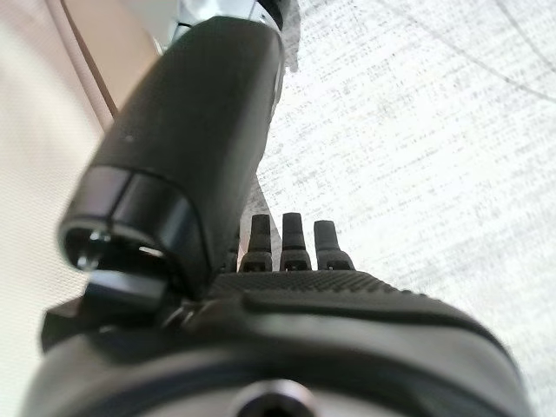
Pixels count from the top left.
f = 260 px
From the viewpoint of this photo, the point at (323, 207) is 55.0 centimeters away.
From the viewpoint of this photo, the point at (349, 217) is 54.9 centimeters away.
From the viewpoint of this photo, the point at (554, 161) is 50.2 centimeters away.
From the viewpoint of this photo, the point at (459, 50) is 47.6 centimeters away.
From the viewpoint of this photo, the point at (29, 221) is 21.7 centimeters away.
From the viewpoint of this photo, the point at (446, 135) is 50.8 centimeters away.
